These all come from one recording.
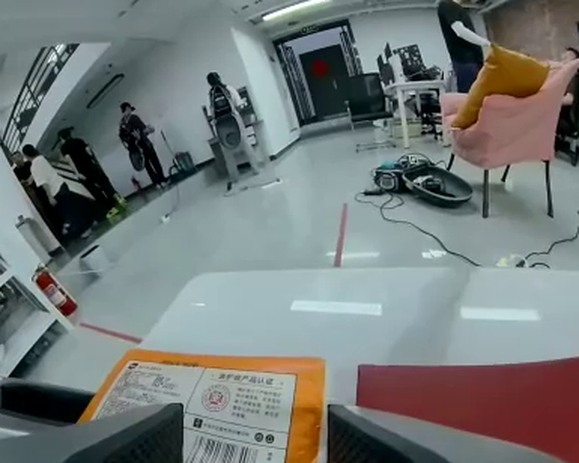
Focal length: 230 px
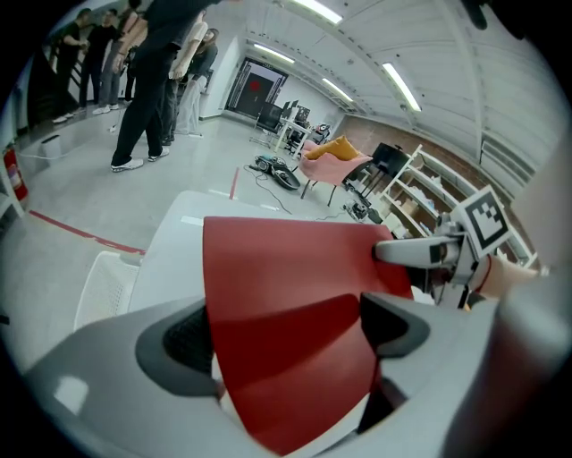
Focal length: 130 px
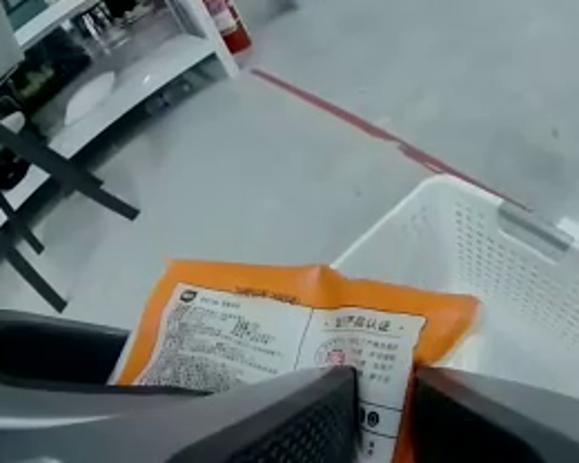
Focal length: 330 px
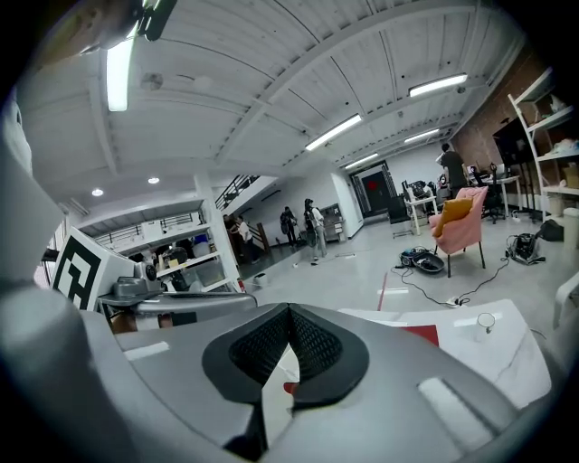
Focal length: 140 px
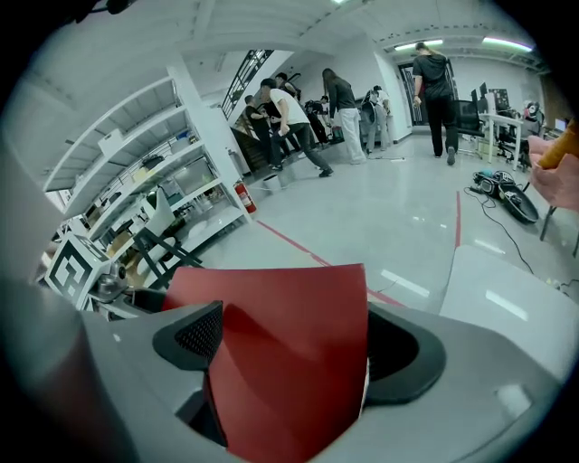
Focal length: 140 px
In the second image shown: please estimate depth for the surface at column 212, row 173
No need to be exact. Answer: 1.1 metres or so.
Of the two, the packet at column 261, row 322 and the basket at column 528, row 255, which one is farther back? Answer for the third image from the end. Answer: The more distant is the basket.
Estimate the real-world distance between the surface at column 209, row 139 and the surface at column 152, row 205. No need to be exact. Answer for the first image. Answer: It's about 1.9 metres.
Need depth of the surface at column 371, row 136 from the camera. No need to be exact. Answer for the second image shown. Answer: Looks like 3.7 metres.
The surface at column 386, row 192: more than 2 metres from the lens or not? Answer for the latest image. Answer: no
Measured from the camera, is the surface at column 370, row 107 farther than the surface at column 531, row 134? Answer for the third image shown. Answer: yes
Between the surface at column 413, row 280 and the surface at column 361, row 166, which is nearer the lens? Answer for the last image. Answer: The surface at column 413, row 280 is closest.
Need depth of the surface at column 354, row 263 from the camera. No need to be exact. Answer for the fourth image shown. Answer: The camera is 2.4 metres from the surface at column 354, row 263.
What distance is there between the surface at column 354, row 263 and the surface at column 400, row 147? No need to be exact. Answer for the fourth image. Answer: It's about 4.7 metres.
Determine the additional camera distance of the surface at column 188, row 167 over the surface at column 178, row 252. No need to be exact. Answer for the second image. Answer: My estimate is 0.8 metres.
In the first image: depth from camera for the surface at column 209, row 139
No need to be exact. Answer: Looks like 4.0 metres.
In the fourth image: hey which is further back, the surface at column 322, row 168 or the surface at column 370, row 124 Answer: Looks like the surface at column 322, row 168.
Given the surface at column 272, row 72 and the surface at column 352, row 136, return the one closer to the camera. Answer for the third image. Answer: The surface at column 352, row 136 is closest.
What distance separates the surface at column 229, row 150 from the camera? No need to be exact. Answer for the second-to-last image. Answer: Approximately 2.1 metres.
